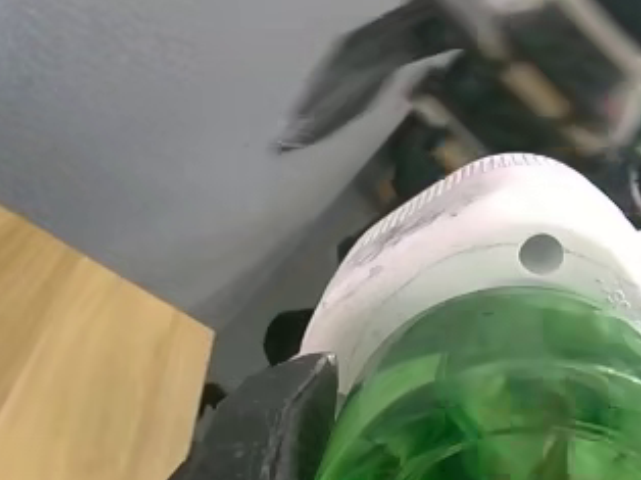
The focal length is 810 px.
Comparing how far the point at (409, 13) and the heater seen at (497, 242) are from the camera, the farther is the point at (409, 13).
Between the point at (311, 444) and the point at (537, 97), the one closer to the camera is the point at (311, 444).
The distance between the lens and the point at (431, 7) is 23.1 cm.
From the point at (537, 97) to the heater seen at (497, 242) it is 13.9 cm.
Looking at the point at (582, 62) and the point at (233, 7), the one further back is the point at (233, 7).
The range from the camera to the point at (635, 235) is 11.2 cm.
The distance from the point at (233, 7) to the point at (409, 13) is 52.5 cm.
